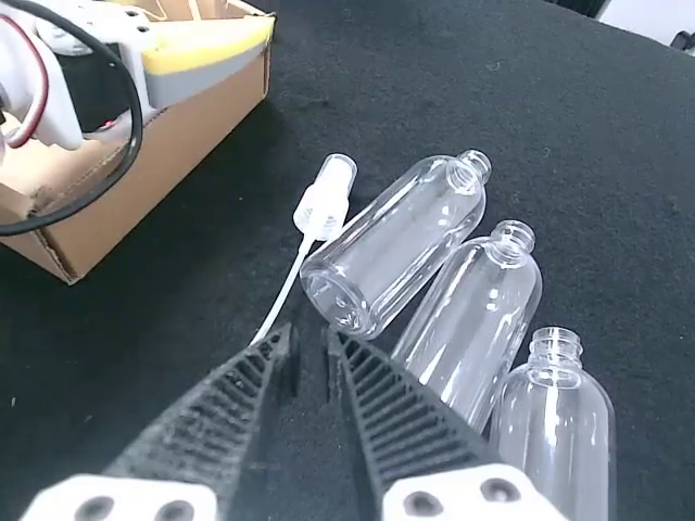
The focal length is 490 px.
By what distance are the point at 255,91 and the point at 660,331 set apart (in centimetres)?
21.9

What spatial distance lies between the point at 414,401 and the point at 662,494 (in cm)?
14.6

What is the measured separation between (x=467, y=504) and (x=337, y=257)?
0.384ft

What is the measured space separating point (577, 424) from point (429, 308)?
6.2cm

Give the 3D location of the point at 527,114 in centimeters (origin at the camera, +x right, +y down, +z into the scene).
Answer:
(10.3, -7.9, 27.3)

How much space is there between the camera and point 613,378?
0.670 ft

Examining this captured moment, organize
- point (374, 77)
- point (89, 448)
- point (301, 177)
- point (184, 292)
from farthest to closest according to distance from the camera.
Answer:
point (374, 77) > point (301, 177) > point (184, 292) > point (89, 448)

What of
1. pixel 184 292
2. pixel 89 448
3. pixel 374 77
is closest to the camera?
pixel 89 448

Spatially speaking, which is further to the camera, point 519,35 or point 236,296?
point 519,35

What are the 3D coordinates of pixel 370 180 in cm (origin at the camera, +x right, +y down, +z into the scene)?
(1.4, -3.8, 24.0)

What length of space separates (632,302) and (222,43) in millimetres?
207

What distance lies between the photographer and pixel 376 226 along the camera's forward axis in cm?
19.6

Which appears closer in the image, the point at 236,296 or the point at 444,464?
the point at 444,464

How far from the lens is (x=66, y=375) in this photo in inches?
7.29

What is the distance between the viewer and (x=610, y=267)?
23.0cm

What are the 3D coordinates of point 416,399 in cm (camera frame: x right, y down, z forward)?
(1.6, 3.0, 10.4)

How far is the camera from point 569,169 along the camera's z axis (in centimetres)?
25.7

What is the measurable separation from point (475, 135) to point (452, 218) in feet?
0.252

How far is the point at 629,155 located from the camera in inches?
10.46

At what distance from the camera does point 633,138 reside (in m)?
0.272

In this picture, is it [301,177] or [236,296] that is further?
[301,177]

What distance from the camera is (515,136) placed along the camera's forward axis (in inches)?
10.41

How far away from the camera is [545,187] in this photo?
24.9 cm
